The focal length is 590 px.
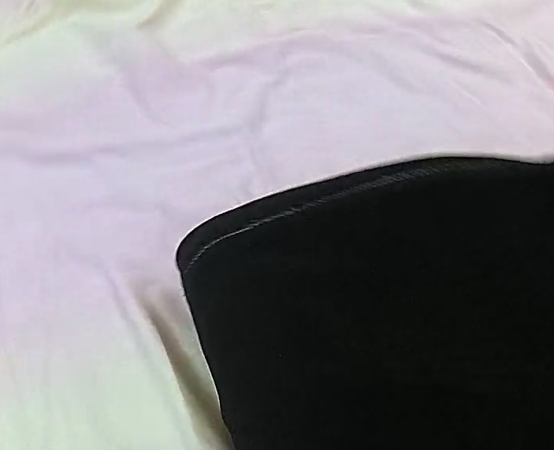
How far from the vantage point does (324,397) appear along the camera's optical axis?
9.89 inches

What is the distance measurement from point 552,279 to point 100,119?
1.165ft

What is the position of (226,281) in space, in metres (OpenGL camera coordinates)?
(-0.026, -0.029, -0.292)

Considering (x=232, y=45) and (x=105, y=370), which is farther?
(x=232, y=45)

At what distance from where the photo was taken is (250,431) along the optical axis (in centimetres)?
24.6

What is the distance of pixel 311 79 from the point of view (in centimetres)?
48.5

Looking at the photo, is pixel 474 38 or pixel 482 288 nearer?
pixel 482 288

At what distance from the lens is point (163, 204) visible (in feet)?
1.26

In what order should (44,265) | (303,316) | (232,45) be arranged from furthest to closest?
(232,45) > (44,265) > (303,316)

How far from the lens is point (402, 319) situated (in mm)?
274

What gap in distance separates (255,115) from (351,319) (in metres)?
0.23

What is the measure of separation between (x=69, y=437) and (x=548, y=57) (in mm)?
536

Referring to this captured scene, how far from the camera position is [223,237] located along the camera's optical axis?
30.8cm

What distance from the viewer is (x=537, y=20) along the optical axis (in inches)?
22.35

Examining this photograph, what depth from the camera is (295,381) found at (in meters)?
0.26

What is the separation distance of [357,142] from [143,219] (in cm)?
16.7

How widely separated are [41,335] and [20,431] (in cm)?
6.2

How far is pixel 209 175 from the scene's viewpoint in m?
0.40

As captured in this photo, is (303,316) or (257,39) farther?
(257,39)

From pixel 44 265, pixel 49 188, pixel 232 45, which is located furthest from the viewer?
pixel 232 45

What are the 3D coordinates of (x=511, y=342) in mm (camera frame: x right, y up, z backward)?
(119, -57, -270)

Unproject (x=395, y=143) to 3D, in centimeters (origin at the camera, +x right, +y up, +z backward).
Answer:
(8.9, 6.4, -42.9)

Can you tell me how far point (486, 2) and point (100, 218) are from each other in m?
0.48
